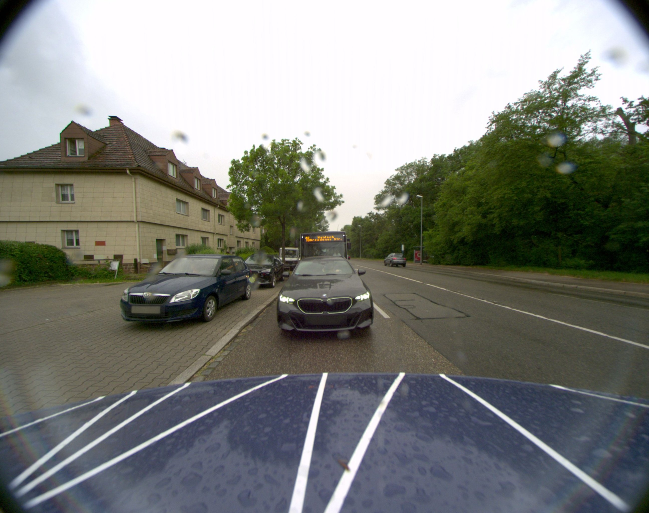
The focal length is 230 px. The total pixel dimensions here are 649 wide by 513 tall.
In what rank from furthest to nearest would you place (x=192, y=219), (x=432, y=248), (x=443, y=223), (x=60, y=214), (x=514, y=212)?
(x=432, y=248) > (x=443, y=223) > (x=192, y=219) > (x=514, y=212) > (x=60, y=214)

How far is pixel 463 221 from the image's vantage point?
2307 cm

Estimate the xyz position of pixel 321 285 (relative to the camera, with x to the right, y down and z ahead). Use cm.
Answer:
(-10, 62, 542)

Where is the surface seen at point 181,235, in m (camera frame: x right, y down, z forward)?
(-11.45, -1.84, 18.15)

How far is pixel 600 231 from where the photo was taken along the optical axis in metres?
15.4

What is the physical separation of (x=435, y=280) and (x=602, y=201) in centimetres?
1086

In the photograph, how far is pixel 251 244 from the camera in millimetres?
36535

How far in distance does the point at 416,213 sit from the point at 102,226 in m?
41.7

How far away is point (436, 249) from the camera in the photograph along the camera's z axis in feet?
107

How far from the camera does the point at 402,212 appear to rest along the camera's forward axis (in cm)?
4275

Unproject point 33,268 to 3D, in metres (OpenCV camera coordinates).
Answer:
(-13.53, 0.45, 10.56)

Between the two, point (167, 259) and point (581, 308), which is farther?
point (167, 259)

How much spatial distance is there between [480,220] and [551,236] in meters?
5.11

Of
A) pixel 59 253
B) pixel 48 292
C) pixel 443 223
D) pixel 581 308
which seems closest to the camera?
pixel 581 308

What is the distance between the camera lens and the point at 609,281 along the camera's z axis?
1173 centimetres

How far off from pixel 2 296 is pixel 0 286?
115cm

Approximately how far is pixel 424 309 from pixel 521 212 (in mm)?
14710

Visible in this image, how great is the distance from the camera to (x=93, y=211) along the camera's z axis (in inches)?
521

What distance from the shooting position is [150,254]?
14410 millimetres

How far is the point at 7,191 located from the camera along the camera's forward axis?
1304cm

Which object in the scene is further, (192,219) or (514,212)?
(192,219)

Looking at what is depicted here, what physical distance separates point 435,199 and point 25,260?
5122 centimetres

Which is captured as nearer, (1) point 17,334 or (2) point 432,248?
(1) point 17,334
